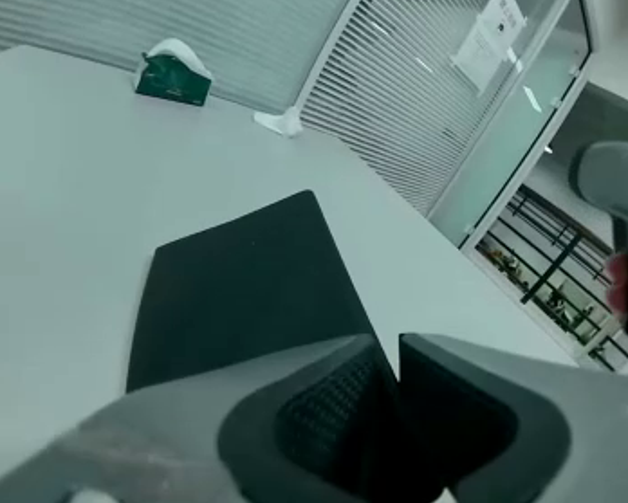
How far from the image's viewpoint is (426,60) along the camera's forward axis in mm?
797

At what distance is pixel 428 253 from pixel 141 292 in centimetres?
43.3

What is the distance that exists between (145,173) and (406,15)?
90.8 centimetres

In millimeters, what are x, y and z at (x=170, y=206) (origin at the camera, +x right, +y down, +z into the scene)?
(-164, -46, 301)

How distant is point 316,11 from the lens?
59.5 cm

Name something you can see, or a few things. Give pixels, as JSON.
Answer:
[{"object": "notebook", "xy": [248, 278]}]

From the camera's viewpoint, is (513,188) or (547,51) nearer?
(547,51)

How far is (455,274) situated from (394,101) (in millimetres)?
760

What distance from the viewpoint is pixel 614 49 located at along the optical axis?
2.992 feet

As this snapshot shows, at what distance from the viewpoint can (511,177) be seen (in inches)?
66.72

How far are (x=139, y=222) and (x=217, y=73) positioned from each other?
0.604 m

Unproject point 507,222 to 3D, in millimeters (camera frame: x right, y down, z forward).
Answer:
(1894, -221, 2245)

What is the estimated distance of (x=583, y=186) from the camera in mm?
64

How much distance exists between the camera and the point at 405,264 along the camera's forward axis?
1.347 feet

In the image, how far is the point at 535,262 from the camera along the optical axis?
6.542 ft

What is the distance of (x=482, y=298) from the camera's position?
0.420 m

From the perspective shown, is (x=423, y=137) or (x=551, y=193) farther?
(x=551, y=193)

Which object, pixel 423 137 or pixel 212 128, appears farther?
pixel 423 137
